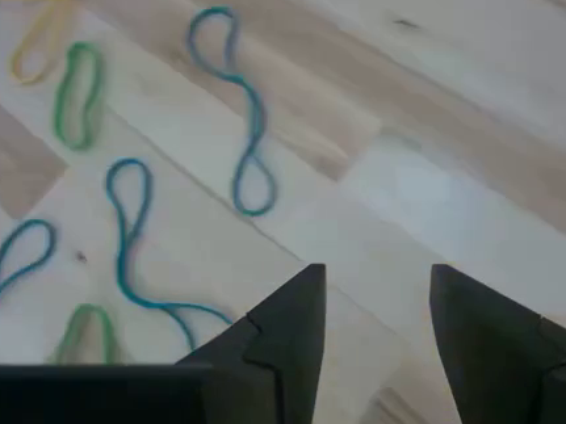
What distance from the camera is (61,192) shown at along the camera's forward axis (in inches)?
11.05

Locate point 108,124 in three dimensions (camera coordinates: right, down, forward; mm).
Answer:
(-108, -56, 284)

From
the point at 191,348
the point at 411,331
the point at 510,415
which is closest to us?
the point at 510,415

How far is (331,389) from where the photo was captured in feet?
0.68

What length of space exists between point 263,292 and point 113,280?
89 mm

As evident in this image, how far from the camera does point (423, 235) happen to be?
0.21 meters

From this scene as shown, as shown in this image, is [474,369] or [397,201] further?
[397,201]

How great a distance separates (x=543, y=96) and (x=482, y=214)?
0.241 ft

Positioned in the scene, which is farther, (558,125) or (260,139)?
(260,139)

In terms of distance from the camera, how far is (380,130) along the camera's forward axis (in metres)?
0.23

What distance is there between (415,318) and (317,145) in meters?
0.11

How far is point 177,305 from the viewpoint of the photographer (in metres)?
0.24

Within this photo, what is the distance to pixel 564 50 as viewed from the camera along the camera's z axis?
21.2 cm

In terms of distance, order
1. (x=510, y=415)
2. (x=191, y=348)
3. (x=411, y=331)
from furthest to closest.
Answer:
(x=191, y=348) → (x=411, y=331) → (x=510, y=415)

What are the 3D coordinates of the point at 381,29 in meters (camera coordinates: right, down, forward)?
(0.059, -0.109, 0.246)

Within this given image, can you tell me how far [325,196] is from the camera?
0.23 meters

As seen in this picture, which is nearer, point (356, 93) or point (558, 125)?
point (558, 125)

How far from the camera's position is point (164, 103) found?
0.28 metres

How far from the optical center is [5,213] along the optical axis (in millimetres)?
288

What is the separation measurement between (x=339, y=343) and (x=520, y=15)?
207 mm

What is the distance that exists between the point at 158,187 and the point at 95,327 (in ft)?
0.28

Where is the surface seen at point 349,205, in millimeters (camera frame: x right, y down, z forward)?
(36, -4, 226)

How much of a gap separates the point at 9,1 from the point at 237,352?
1.239 ft
